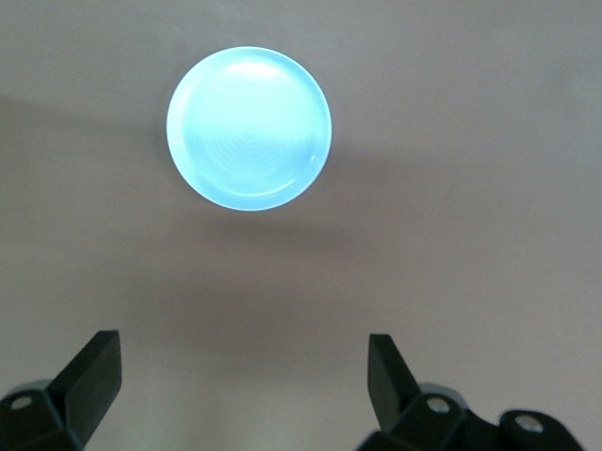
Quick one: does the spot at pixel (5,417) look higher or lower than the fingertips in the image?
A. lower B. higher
A
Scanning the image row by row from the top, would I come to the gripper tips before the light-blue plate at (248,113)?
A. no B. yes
A
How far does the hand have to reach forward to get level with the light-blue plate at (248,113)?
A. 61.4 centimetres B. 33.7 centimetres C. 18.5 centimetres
B
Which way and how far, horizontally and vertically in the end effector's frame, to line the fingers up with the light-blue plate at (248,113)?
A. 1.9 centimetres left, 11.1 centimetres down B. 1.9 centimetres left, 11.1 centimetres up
B
